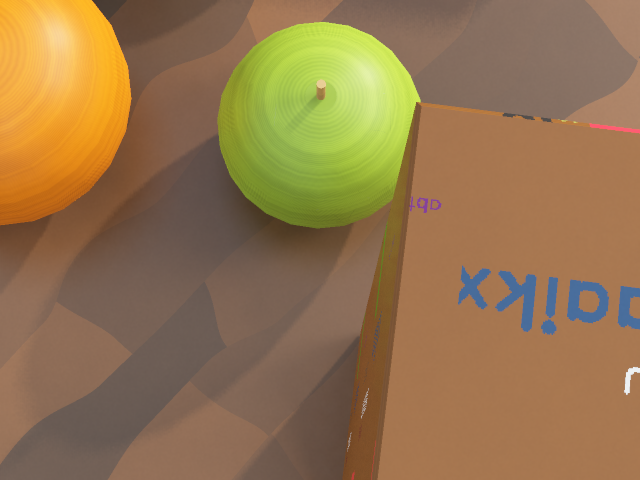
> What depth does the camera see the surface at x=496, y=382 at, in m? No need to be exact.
0.18
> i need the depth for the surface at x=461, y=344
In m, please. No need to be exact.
0.18
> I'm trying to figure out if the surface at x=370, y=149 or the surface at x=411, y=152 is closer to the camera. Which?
surface at x=411, y=152
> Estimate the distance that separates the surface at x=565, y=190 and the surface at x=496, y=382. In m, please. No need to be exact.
0.03
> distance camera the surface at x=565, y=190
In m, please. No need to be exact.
0.19
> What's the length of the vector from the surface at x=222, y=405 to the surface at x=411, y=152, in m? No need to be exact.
0.23
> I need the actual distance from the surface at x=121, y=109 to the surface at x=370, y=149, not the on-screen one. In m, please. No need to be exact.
0.07
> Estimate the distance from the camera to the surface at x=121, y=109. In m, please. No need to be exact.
0.39
